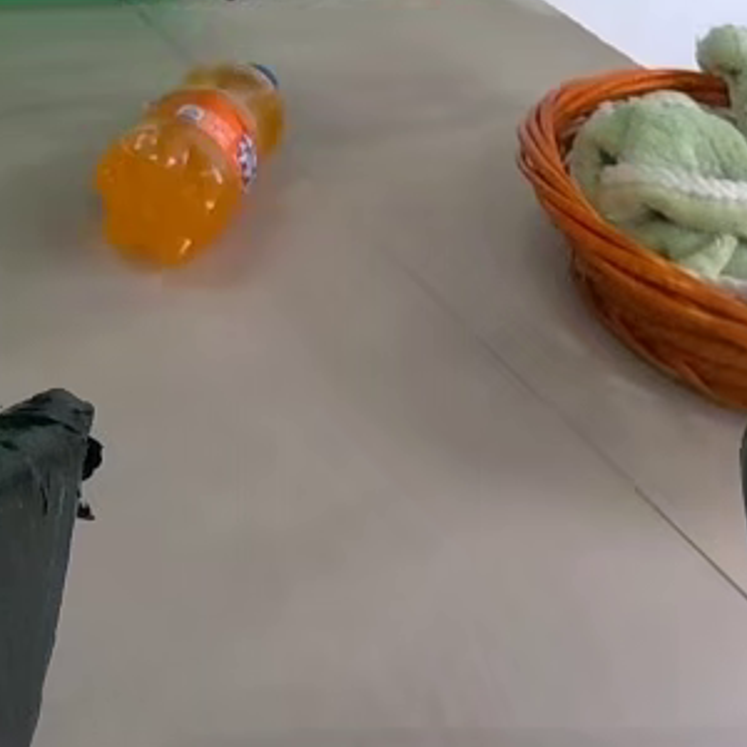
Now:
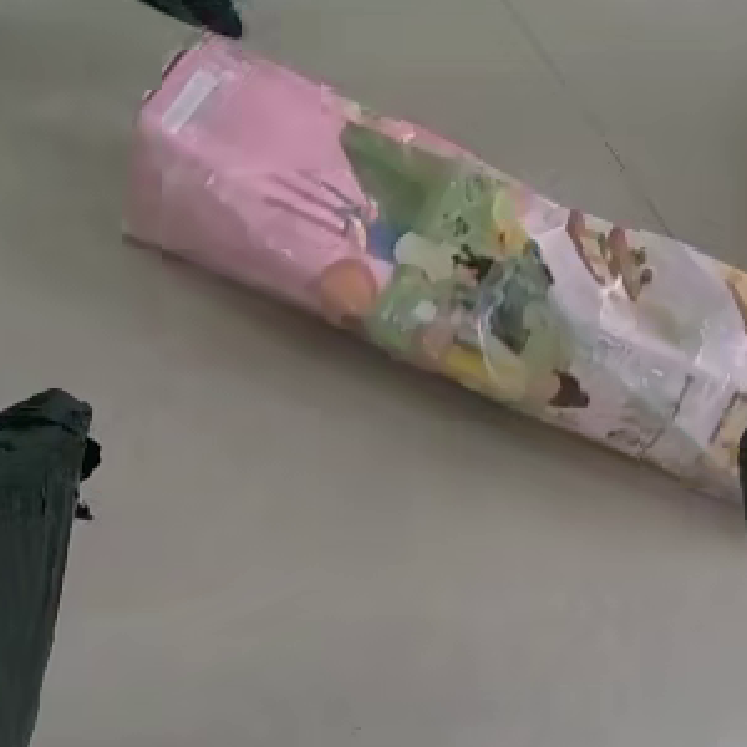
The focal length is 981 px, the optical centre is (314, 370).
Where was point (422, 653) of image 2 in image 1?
[321, 708]
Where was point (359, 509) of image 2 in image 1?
[236, 596]
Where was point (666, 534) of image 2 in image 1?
[497, 556]
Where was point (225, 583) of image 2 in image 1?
[133, 691]
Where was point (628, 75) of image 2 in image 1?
[374, 173]
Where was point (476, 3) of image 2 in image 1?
hidden
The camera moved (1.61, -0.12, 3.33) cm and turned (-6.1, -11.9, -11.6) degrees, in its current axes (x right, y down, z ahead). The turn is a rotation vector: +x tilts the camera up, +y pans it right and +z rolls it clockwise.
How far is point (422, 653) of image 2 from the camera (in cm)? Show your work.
Match in image 1: (321, 708)
Lens distortion: small
Without the rotation = (321, 708) rotated by (6.1, 11.9, 11.6) degrees = (466, 615)
Disparity in x = 466 - 422 = 44 px
Pixels from centre = 466 - 314 = 152 px
Depth = (focal length * move right - pixels from centre * move ahead) / disparity = (981 * 1.61 - 152 * 3.33) / 44 = (1579.41 - 506.16) / 44 = 1073.25 / 44 = 24.4 cm
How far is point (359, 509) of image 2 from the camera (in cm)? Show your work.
Match in image 1: (236, 596)
Lens distortion: small
Without the rotation = (236, 596) rotated by (6.1, 11.9, 11.6) degrees = (406, 489)
Disparity in x = 406 - 359 = 47 px
Pixels from centre = 406 - 314 = 92 px
Depth = (focal length * move right - pixels from centre * move ahead) / disparity = (981 * 1.61 - 92 * 3.33) / 47 = (1579.41 - 306.36) / 47 = 1273.05 / 47 = 27.1 cm
